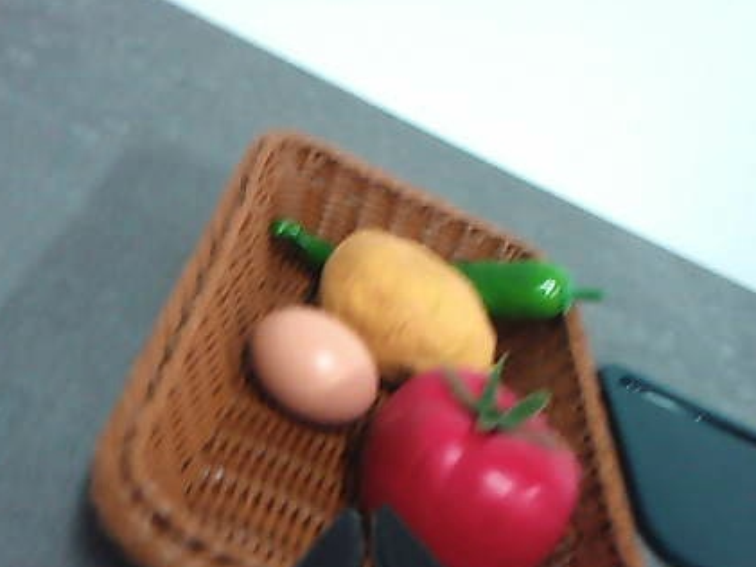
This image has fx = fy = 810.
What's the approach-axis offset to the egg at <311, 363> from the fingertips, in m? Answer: 0.203 m in the pointing direction.
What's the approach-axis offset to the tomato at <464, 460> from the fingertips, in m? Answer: 0.146 m in the pointing direction.
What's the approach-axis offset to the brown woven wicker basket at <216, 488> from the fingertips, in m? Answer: 0.163 m in the pointing direction.
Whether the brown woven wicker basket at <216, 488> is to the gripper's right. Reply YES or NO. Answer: NO.
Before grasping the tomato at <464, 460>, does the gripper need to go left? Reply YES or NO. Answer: NO.
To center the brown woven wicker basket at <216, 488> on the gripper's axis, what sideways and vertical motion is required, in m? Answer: Move 0.058 m to the left and 0.091 m down.
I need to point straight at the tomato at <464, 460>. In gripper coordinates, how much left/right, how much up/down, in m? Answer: The in-plane displacement from the gripper axis to the tomato at <464, 460> amounts to 0.033 m to the right and 0.069 m down.
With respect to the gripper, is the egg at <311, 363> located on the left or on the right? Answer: Going by the photo, left.
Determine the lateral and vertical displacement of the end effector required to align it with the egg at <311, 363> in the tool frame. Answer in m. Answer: In the tool frame, pointing the fingers straight at the egg at <311, 363> calls for a shift of 0.024 m to the left and 0.056 m down.
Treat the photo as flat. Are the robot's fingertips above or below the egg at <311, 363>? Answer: In the photo, the robot's fingertips are below the egg at <311, 363>.
